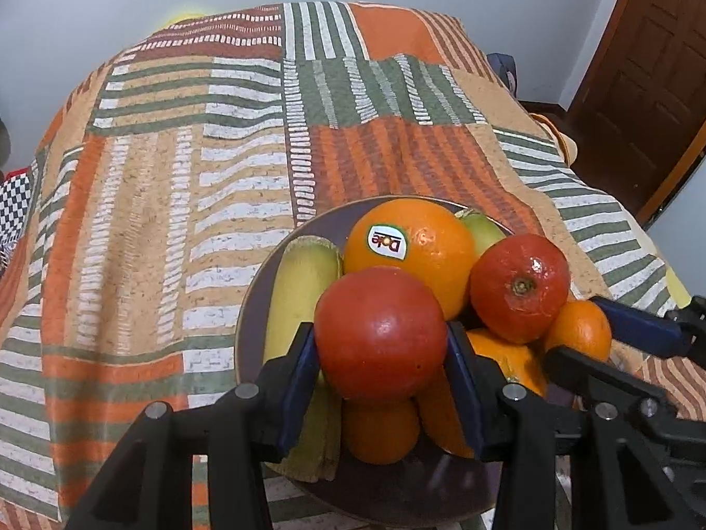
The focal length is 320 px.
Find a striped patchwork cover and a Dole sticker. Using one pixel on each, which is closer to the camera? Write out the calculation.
Striped patchwork cover: at (174, 204), depth ~ 20.3 cm
Dole sticker: at (386, 243), depth ~ 13.6 cm
Depths: 13.6 < 20.3
Answer: Dole sticker
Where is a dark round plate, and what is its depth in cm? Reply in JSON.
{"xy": [258, 298], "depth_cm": 15.7}
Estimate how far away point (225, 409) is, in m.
0.066
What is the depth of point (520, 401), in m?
0.071
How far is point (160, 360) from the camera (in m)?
0.141
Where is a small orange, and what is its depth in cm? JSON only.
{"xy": [578, 329], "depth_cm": 10.9}
